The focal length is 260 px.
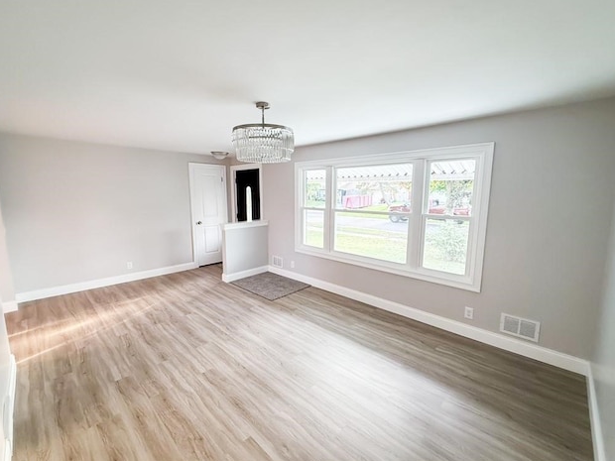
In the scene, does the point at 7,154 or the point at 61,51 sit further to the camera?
the point at 7,154

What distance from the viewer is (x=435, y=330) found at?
296cm

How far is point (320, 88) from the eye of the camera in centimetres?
189

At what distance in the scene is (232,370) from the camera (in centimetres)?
232

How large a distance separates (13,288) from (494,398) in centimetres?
550

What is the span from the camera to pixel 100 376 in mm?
2215

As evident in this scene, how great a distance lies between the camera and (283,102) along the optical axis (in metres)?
2.15

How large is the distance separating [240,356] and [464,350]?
2.19 meters

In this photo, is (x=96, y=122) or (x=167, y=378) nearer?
(x=167, y=378)

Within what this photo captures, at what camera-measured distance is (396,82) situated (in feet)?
5.79

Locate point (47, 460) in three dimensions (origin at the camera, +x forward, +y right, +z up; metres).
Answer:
(1.52, -1.52, -1.34)

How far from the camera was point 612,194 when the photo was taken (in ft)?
6.65

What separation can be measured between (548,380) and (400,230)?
1.88 metres

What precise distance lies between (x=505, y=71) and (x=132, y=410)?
3.36 metres

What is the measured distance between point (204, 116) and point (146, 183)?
2706mm

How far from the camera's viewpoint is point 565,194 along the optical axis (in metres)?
2.21

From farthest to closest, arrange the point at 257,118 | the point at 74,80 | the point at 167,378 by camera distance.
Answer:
the point at 257,118 > the point at 167,378 > the point at 74,80

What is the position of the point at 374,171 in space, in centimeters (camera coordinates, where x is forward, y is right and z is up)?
(353, 91, 81)

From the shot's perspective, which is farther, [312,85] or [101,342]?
[101,342]

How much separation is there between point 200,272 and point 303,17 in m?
4.82

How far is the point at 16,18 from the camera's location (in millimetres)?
1090

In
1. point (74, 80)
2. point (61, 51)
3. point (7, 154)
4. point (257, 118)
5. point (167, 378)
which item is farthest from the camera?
point (7, 154)

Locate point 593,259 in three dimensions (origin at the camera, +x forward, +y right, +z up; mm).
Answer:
(2136, 2325, -233)
